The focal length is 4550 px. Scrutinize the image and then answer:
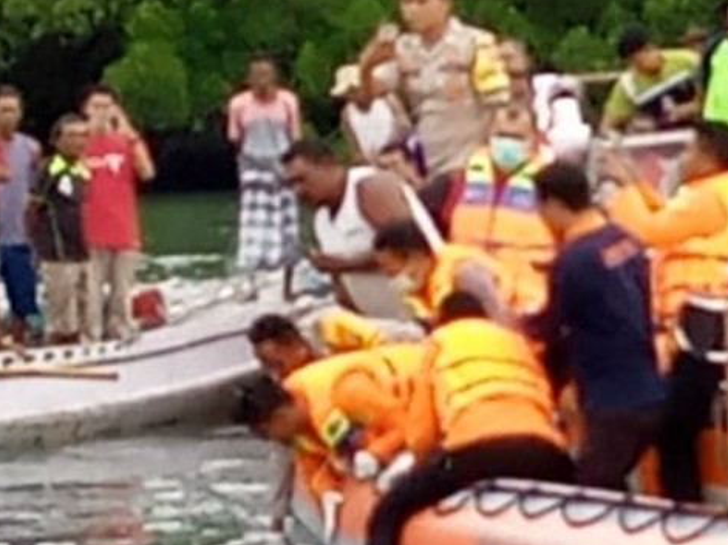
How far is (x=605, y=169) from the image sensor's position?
67.0 ft

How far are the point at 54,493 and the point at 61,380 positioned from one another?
2.64m

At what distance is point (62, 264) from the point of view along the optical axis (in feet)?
97.8

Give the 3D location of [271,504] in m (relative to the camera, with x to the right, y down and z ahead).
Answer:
(-0.49, 1.23, 24.07)

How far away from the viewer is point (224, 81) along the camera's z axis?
253 feet

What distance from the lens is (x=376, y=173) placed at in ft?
70.9

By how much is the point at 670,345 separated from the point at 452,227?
101 inches

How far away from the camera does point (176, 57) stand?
250ft

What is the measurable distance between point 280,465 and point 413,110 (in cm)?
255

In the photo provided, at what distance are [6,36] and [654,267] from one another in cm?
5928

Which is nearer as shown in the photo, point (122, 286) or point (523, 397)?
point (523, 397)

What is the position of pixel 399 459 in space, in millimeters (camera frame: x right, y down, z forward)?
(145, 765, 18643)

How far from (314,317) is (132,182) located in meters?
4.63

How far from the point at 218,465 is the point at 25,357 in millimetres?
1796

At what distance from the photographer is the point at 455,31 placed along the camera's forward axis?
23203 mm

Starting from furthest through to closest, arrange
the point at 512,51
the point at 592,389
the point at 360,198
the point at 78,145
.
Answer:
the point at 78,145 > the point at 512,51 > the point at 360,198 > the point at 592,389

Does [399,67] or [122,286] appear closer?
[399,67]

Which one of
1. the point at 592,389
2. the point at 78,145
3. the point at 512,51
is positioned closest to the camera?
the point at 592,389

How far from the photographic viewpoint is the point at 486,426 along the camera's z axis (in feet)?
60.0

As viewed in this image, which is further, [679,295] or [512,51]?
[512,51]

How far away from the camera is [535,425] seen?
18329 mm

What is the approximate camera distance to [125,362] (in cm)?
2868

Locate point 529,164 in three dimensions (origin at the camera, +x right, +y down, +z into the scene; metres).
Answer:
(0.74, -0.48, 20.34)
